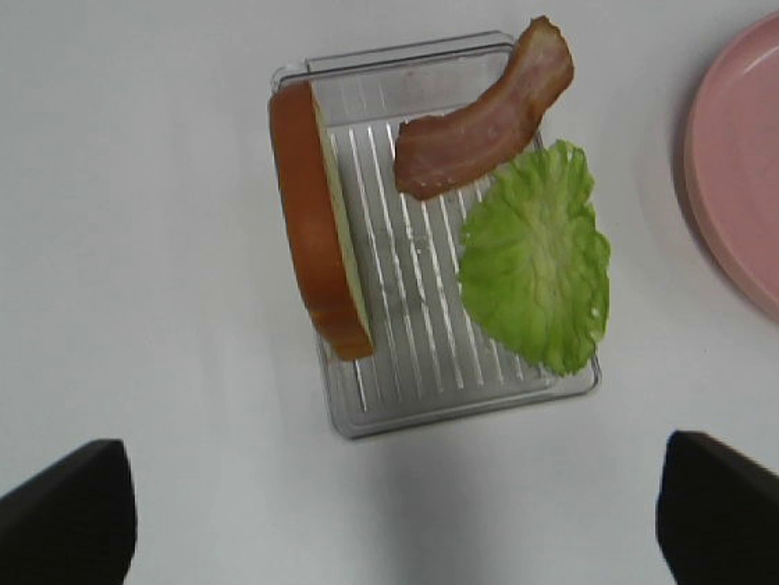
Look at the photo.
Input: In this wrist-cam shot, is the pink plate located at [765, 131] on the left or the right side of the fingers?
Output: Right
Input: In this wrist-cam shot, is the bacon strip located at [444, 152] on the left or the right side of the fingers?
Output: Right
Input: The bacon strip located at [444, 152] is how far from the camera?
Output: About 399 mm
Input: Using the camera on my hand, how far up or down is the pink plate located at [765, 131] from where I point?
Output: Up by 22 mm
